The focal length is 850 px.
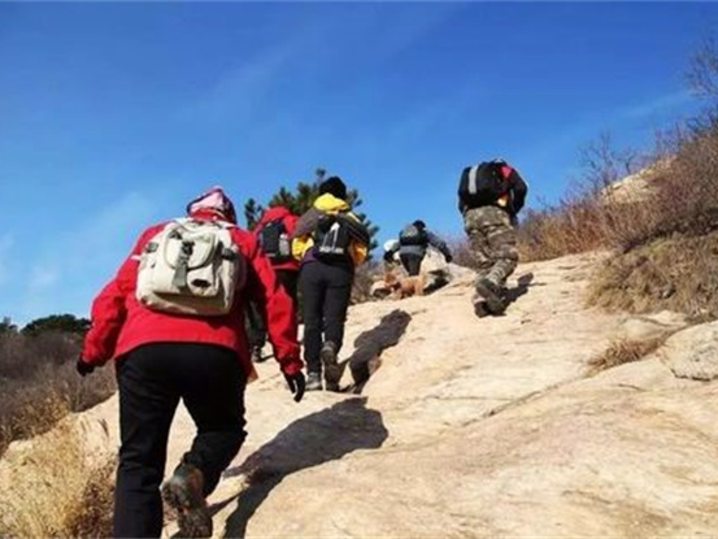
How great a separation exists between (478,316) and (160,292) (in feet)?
18.1

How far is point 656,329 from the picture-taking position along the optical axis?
722cm

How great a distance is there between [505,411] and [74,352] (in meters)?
23.9

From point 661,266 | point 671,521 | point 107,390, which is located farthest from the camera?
point 107,390

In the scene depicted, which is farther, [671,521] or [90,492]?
[90,492]

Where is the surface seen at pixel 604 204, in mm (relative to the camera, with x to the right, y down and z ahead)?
(3410, -902, 11794)

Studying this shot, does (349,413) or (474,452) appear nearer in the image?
(474,452)

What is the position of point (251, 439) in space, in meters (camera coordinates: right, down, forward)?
(-0.82, 1.29, 6.48)

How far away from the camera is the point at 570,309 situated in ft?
28.7

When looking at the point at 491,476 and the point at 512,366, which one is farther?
the point at 512,366

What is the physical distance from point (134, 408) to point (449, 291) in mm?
7212

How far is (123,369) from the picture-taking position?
4.24 m

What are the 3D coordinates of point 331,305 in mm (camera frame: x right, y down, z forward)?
(-250, 333, 7826)

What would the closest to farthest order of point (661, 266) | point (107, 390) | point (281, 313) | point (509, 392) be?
point (281, 313) < point (509, 392) < point (661, 266) < point (107, 390)

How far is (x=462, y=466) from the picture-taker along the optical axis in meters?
4.80

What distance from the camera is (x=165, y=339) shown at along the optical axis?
420 centimetres

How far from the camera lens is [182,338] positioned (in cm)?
422

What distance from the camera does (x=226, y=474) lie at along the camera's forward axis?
5645 mm

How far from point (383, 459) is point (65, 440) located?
227 cm

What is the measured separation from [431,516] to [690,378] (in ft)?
7.97

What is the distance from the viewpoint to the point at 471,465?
480cm

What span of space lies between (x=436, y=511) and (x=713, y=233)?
5.60 metres

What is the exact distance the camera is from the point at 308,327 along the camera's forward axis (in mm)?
7775
